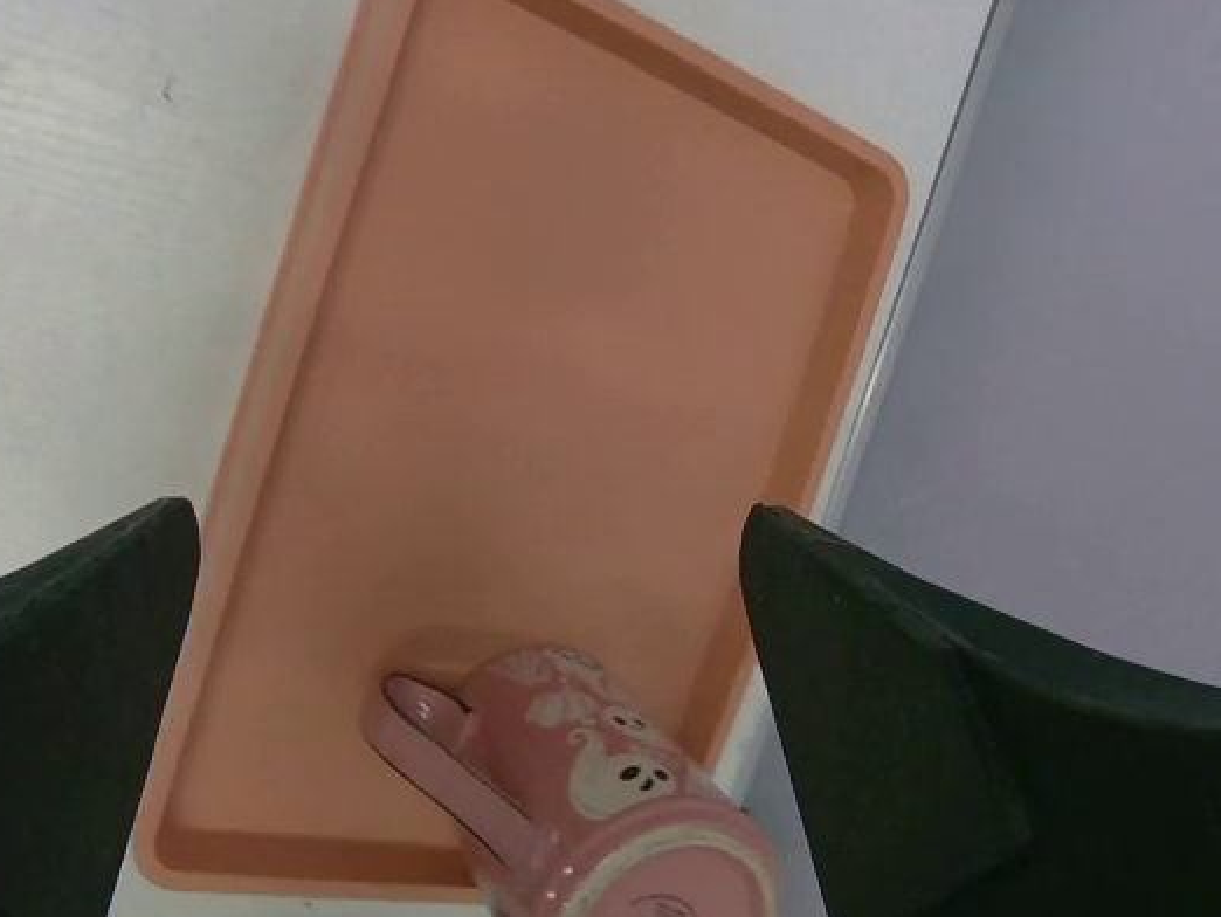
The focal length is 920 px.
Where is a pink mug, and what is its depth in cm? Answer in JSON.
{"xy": [614, 859], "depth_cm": 25.9}
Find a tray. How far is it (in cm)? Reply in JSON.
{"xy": [576, 288], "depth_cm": 35.5}
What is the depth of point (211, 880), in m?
0.329
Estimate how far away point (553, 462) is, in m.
0.363
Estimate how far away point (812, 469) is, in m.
0.381
